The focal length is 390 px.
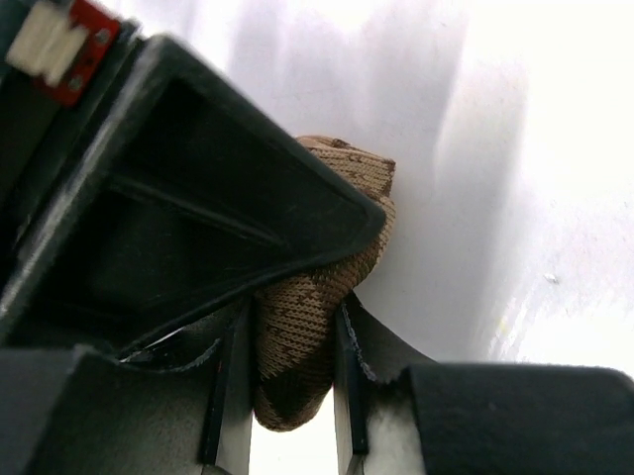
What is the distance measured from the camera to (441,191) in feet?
0.463

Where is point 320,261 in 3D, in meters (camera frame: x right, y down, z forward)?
(0.001, 0.006, 0.105)

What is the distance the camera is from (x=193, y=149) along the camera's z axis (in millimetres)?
77

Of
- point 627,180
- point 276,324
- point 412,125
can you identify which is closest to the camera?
point 276,324

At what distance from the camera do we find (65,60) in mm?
71

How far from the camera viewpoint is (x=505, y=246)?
0.435 ft

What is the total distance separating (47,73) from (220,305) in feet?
0.194

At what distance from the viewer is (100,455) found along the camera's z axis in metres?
0.029

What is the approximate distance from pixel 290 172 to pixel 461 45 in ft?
0.297

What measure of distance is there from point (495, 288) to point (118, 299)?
0.386ft

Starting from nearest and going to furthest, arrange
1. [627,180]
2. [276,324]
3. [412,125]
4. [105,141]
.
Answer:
[105,141]
[276,324]
[627,180]
[412,125]

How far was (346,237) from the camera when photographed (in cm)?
10.7

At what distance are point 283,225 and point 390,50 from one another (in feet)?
0.303

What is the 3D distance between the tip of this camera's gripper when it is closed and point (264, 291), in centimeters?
4.1

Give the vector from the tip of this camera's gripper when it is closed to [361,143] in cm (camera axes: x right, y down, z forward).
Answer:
(2.4, -5.6, 0.5)

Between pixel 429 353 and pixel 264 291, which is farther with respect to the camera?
pixel 429 353

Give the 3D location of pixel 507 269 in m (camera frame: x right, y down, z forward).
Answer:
(0.066, 0.010, 0.133)

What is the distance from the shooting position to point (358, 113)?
15.4cm

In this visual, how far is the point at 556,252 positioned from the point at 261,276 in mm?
97

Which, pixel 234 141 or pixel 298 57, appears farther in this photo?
pixel 298 57

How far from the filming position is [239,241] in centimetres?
9.3

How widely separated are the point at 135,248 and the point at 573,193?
0.423ft

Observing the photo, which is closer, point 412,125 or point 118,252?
point 118,252

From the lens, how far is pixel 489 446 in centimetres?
2.9

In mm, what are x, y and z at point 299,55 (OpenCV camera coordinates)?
(-7, -78, 164)

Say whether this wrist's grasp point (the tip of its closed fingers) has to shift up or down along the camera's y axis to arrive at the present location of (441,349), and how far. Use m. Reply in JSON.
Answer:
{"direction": "down", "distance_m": 0.023}

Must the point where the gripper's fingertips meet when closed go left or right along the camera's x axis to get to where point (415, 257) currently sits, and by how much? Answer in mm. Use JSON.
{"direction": "right", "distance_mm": 44}
